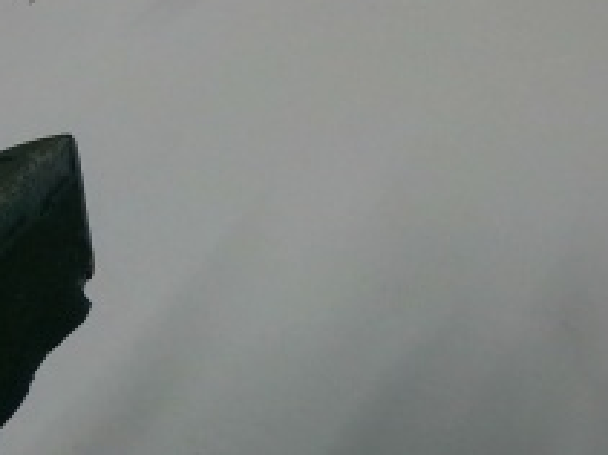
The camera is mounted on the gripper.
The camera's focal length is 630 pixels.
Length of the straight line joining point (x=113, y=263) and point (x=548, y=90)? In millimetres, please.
134 mm
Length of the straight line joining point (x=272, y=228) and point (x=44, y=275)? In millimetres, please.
90 mm
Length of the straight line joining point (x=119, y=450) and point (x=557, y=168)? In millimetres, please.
126 mm
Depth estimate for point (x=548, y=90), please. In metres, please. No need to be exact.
0.18 m
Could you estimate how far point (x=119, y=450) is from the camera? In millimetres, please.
139 mm
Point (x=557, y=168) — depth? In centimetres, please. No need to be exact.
16 cm
